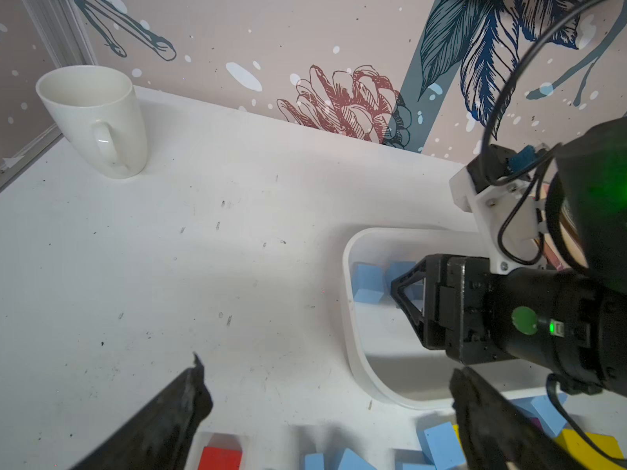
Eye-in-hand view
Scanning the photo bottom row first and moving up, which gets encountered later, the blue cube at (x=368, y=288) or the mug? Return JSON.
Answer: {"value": "the mug"}
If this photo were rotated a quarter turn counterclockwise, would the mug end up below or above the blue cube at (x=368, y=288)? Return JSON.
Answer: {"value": "below"}
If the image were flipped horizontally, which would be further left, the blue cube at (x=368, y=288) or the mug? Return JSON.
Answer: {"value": "the blue cube"}
